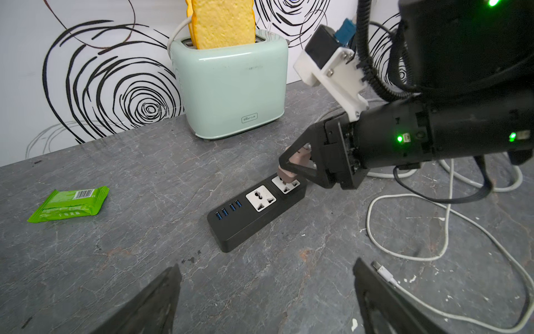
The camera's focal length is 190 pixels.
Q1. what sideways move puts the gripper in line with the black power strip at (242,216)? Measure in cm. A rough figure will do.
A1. 3 cm to the left

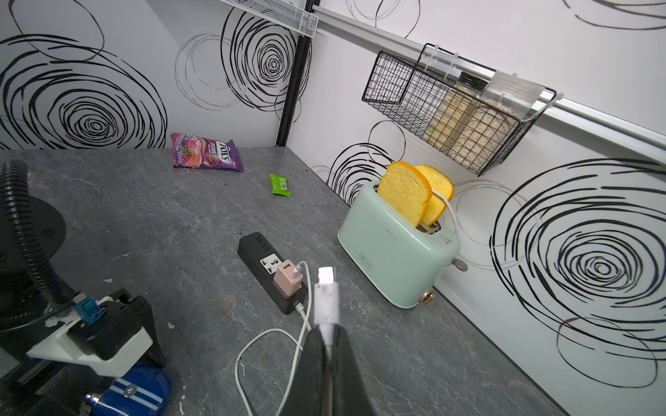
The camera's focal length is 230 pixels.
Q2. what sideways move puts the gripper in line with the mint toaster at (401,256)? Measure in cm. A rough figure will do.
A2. 14 cm to the right

